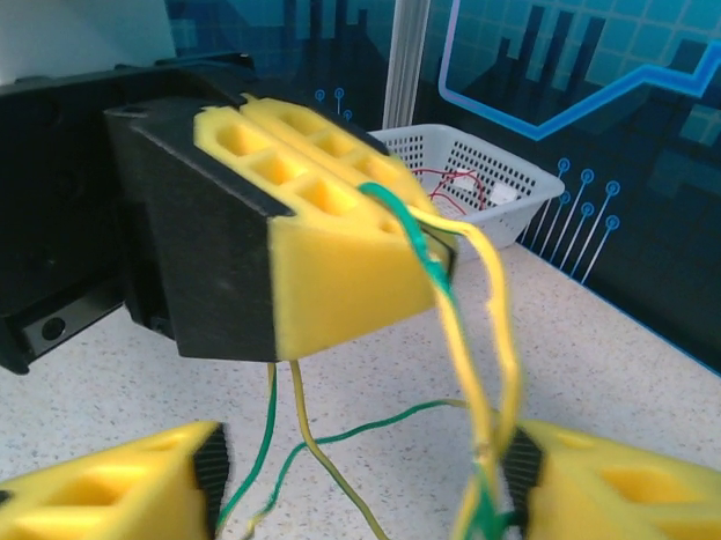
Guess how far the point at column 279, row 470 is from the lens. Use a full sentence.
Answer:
Seen from the camera, the point at column 279, row 470 lies at a depth of 359 mm.
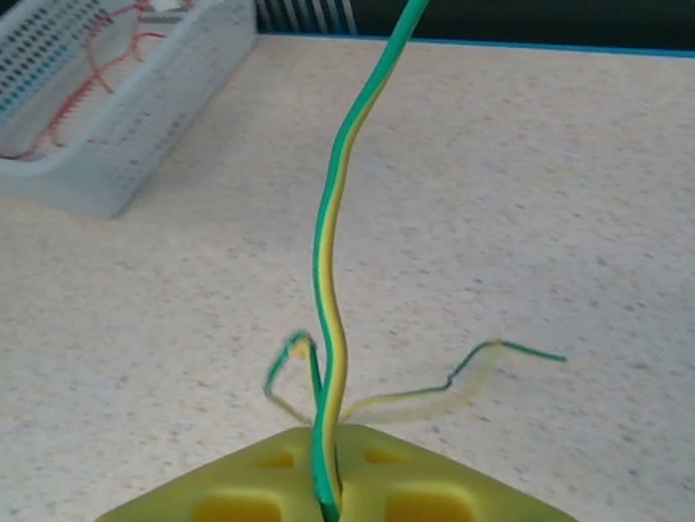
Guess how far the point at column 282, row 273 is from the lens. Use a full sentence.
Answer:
Seen from the camera, the point at column 282, row 273 lies at a depth of 464 mm.
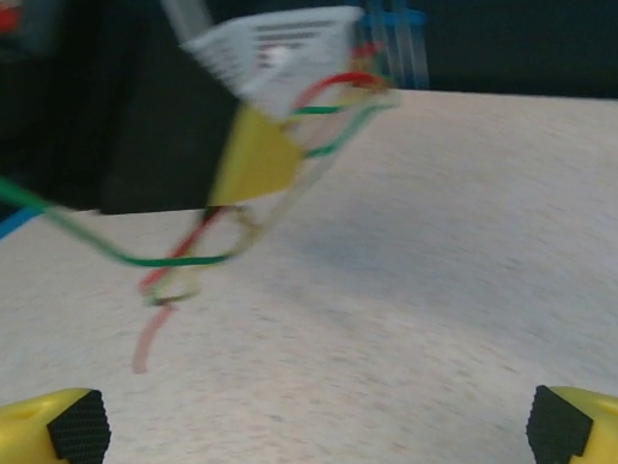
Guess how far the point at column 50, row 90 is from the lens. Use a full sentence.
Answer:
Seen from the camera, the point at column 50, row 90 lies at a depth of 123 mm.
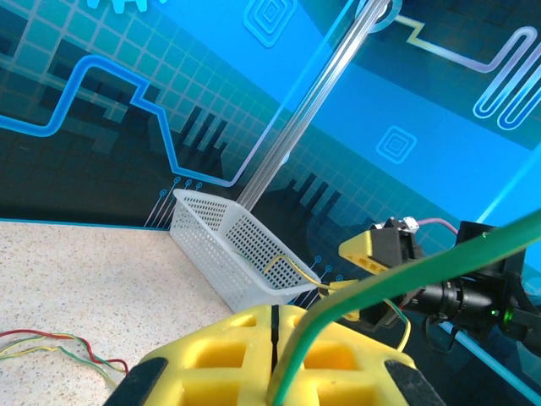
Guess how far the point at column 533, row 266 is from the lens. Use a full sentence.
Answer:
Seen from the camera, the point at column 533, row 266 lies at a depth of 633 mm.
